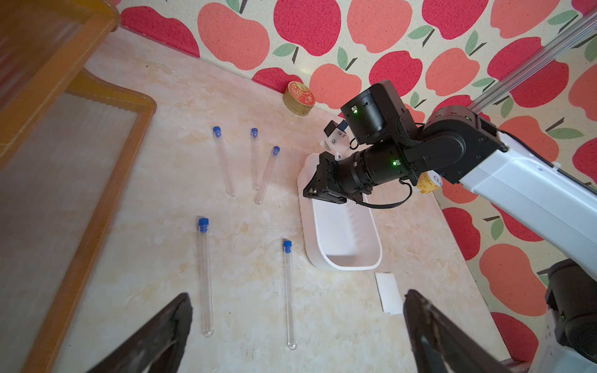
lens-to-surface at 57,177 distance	297 millimeters
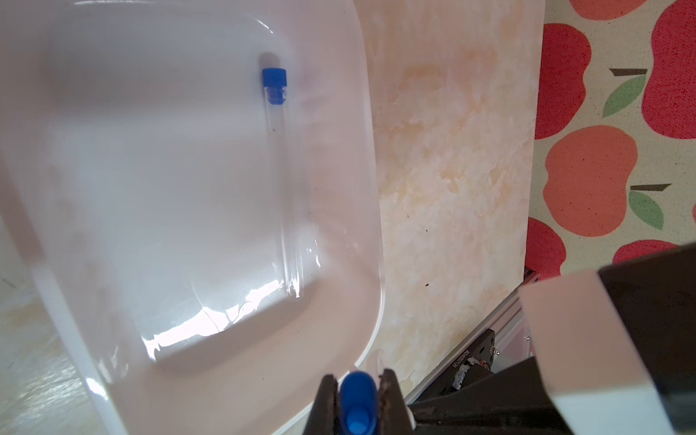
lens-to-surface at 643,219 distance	500 millimeters
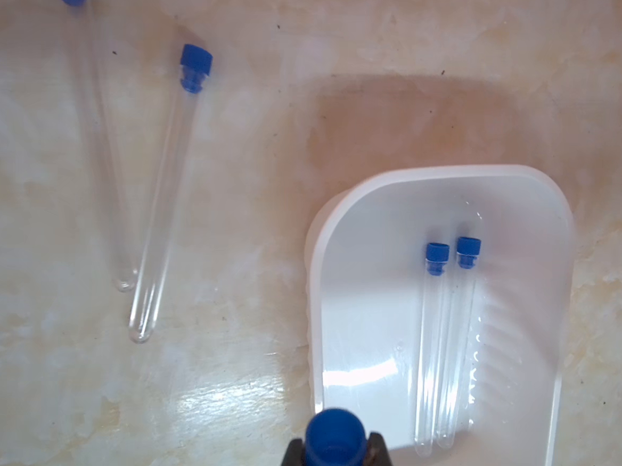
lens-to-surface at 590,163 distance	283 millimeters
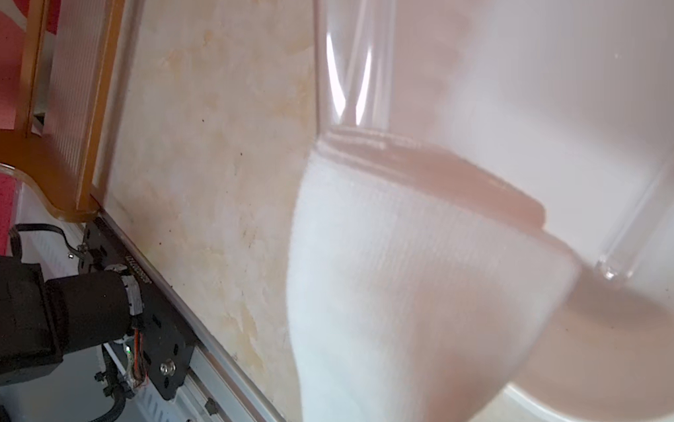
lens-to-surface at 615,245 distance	180 millimeters
